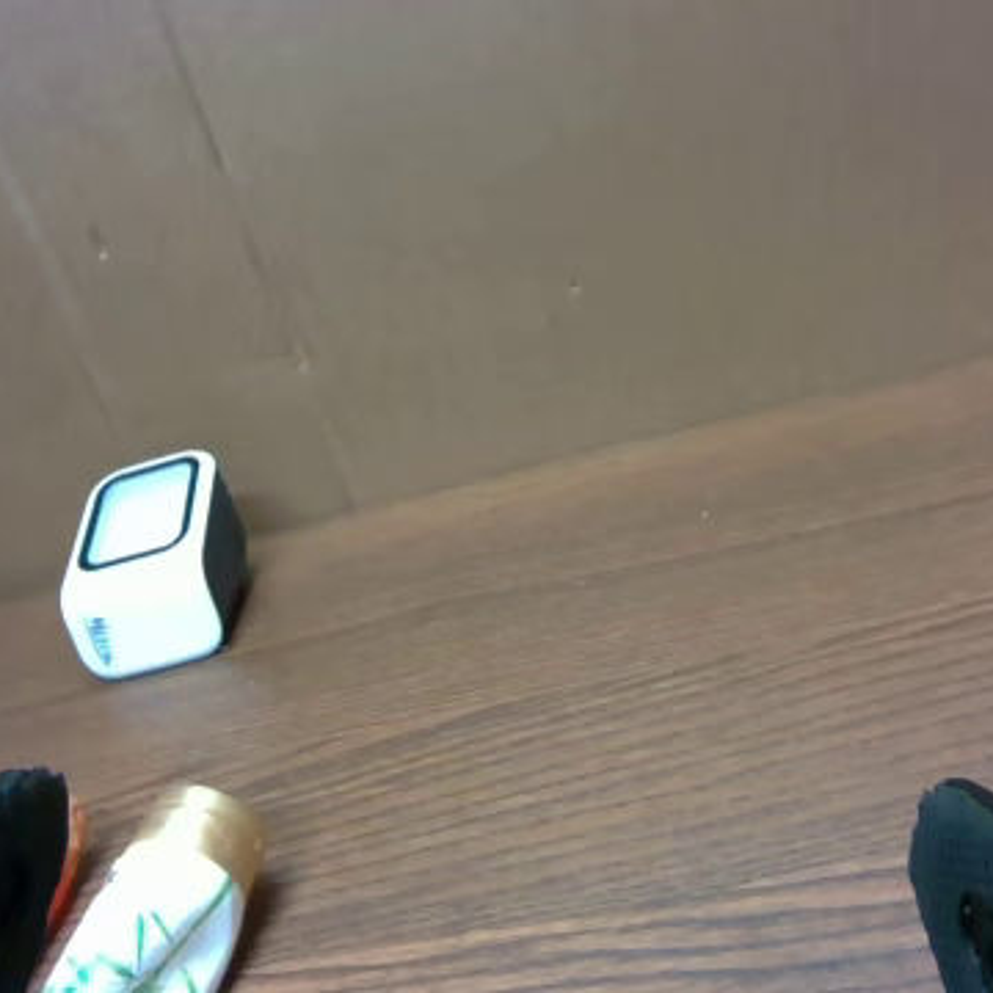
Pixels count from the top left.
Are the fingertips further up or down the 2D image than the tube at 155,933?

up

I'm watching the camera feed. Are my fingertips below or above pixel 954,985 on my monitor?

above

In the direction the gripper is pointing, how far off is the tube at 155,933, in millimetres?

approx. 129 millimetres

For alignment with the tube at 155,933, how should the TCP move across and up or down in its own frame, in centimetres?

left 10.8 centimetres and down 17.7 centimetres

